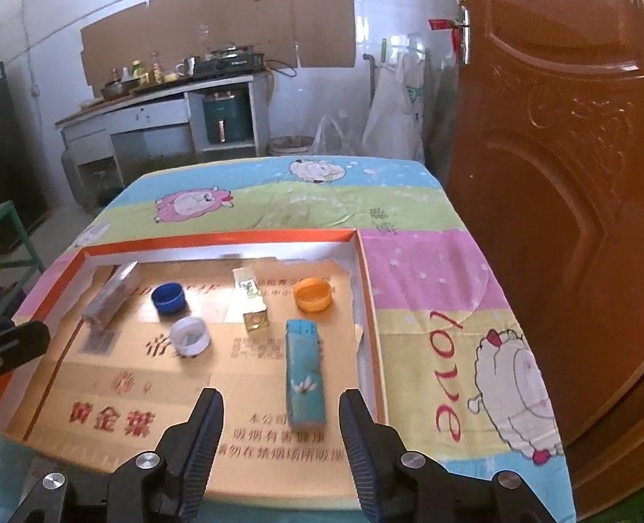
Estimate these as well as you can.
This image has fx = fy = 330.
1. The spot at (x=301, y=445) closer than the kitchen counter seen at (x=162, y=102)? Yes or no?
yes
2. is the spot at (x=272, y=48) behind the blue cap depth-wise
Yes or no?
yes
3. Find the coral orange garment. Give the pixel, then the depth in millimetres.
no coral orange garment in this image
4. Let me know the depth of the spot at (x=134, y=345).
228mm
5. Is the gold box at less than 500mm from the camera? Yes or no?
yes
